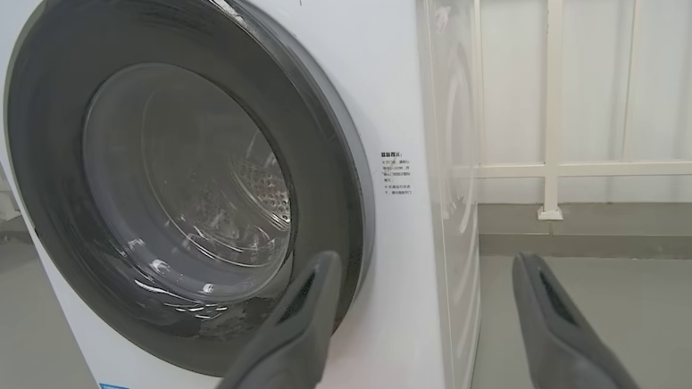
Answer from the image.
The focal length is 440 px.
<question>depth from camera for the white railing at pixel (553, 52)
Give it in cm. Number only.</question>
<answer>122.2</answer>
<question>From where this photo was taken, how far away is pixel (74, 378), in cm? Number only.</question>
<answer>108.1</answer>
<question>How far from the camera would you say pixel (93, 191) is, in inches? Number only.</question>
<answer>25.6</answer>
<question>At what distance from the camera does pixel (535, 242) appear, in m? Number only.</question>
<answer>1.257</answer>
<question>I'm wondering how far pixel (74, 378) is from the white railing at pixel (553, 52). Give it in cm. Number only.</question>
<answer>149.7</answer>
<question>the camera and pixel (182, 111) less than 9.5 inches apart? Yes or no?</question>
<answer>no</answer>
